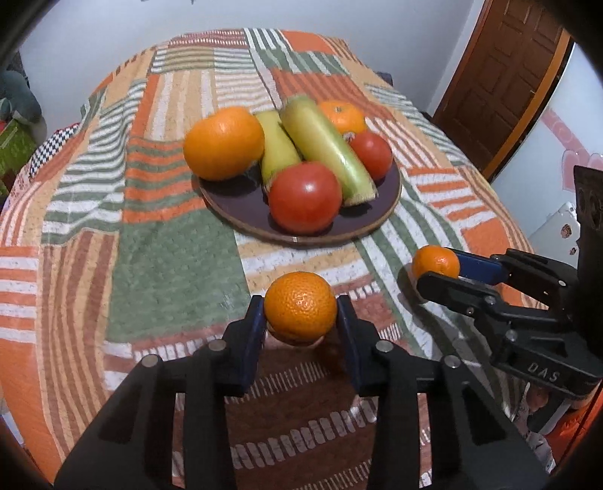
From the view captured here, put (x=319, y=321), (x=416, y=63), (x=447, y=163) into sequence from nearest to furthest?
(x=319, y=321)
(x=447, y=163)
(x=416, y=63)

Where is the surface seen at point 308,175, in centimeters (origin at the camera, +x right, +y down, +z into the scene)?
(0.3, -4.3, 14.3)

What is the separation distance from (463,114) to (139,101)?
7.179ft

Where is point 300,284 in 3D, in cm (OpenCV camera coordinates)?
(-0.1, 1.9, 10.7)

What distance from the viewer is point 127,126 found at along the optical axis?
0.195 meters

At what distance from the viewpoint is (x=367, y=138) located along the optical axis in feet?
0.598

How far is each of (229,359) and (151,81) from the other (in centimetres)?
40.8

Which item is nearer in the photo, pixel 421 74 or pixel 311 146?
pixel 311 146

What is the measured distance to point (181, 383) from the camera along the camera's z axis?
59 mm

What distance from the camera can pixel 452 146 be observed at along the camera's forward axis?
33.8 cm

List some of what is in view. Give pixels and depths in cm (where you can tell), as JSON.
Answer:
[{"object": "yellow-green banana", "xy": [277, 149], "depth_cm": 18.0}, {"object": "wooden door", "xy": [501, 75]}]

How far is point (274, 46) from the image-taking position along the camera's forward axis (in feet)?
1.250

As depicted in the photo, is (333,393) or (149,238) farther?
(149,238)

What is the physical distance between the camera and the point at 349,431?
98 millimetres

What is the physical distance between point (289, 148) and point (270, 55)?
36.2 cm

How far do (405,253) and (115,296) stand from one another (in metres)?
0.225

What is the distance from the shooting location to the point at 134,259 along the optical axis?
0.143 metres

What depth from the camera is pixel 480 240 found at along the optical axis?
19.2cm
